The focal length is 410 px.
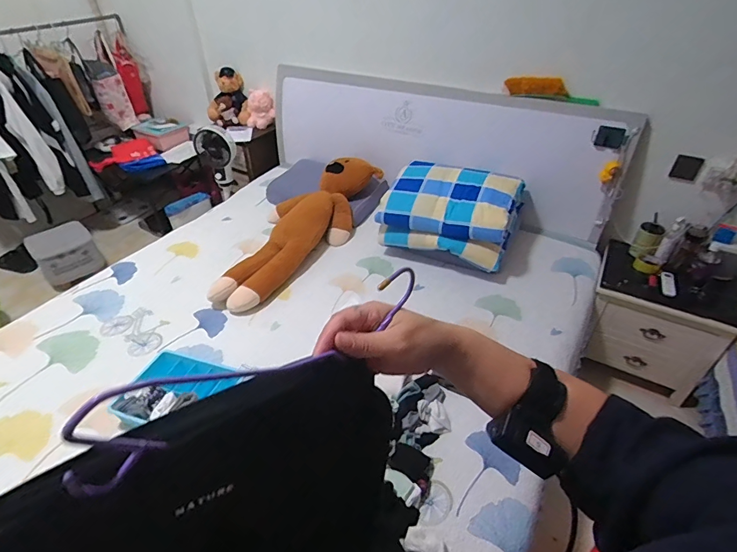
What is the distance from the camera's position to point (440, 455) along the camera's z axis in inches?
42.05

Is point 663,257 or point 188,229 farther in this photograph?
point 188,229

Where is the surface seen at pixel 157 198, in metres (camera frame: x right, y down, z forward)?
(-1.279, -0.470, 2.478)

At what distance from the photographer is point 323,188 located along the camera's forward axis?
1936 millimetres

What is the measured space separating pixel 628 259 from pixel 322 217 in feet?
4.22

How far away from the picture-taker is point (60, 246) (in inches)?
84.13

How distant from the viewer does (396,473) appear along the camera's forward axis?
989 millimetres

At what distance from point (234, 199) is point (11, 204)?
1.17 metres

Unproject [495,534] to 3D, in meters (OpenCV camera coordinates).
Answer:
(0.291, 0.591, 0.937)

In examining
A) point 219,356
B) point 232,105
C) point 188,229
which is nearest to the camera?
point 219,356

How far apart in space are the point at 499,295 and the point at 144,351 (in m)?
1.28

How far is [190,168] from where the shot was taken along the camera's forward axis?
2.60 metres

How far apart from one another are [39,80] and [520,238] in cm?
251.4

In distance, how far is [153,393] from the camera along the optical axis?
1147mm

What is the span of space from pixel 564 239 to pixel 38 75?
2.74 metres

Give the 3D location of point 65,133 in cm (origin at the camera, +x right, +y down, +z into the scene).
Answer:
(-164.7, -77.5, 222.3)

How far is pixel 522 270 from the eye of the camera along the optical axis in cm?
162.2

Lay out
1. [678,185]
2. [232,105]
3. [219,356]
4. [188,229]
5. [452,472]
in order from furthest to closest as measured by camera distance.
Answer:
[232,105], [188,229], [678,185], [219,356], [452,472]

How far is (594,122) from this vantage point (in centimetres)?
152.7

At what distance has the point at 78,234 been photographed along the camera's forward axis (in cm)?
221.6

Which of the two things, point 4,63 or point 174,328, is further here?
point 4,63

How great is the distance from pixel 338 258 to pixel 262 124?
1.08m
